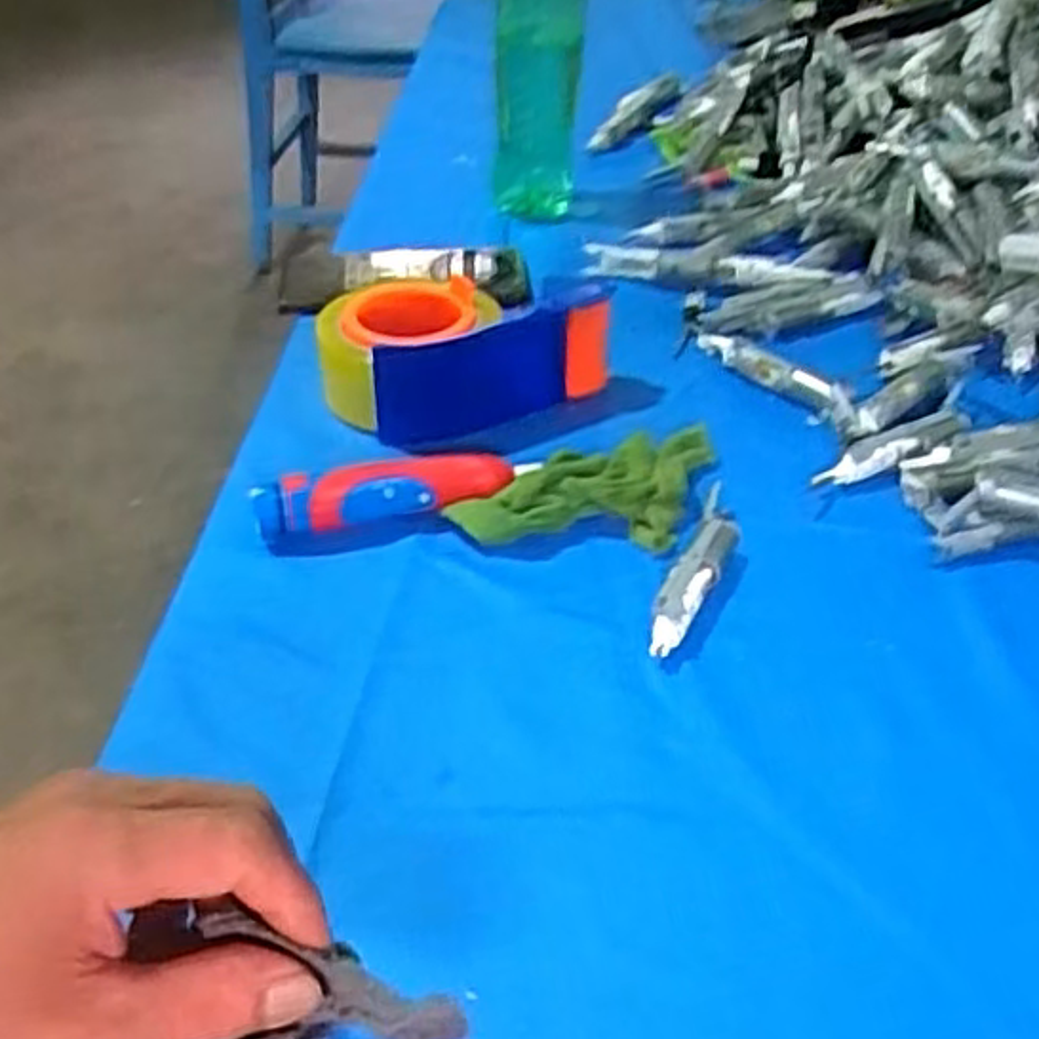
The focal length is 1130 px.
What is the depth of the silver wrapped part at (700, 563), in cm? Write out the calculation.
Endpoints: (726, 512), (652, 658)
Physical size: about 7.7 cm
Apparent size = sqrt((726 - 652)^2 + (658 - 512)^2) = 164 px
Distance = focal length * physical size / apparent size = 1130 * 7.7 / 164 = 53.1 cm
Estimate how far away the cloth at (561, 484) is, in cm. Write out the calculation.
Endpoints: (445, 513), (695, 487)
Physical size: about 12.6 cm
Apparent size = sqrt((695 - 445)^2 + (513 - 487)^2) = 251 px
Distance = focal length * physical size / apparent size = 1130 * 12.6 / 251 = 56.7 cm
